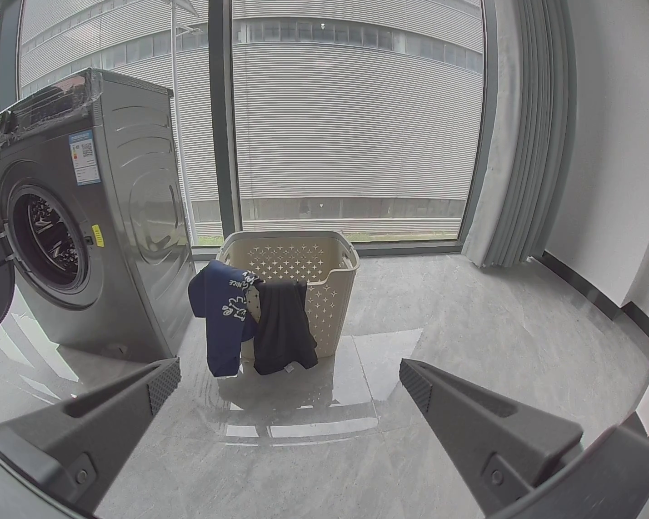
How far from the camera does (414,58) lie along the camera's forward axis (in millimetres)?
961

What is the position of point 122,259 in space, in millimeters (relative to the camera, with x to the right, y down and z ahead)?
(-455, 7, 418)

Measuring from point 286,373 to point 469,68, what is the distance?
69.64 inches

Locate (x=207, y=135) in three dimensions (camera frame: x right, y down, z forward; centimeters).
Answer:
(-54.8, -60.1, 95.5)

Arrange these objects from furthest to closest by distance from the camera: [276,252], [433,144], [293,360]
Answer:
[433,144] → [276,252] → [293,360]

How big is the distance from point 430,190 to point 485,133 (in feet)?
1.666

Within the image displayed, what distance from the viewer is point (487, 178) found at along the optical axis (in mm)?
1153

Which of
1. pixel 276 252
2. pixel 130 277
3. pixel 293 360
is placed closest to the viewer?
pixel 130 277

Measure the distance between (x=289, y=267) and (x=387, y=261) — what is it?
0.731 m

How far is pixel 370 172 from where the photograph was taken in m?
1.242

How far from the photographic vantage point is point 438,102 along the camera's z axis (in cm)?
110.1

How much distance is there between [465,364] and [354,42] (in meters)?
1.448

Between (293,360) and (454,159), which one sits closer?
(293,360)

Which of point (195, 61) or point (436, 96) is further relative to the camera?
point (436, 96)

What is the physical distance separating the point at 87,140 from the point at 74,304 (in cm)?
50.9

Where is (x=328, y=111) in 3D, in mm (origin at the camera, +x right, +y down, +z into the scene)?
(42, -726, 1038)

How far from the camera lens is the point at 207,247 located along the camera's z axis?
4.145 ft

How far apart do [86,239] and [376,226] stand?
1.363 meters

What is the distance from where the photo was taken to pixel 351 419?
1.923 ft

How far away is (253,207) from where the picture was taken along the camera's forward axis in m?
1.218

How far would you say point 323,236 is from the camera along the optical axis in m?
0.795

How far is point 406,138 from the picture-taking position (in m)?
1.178
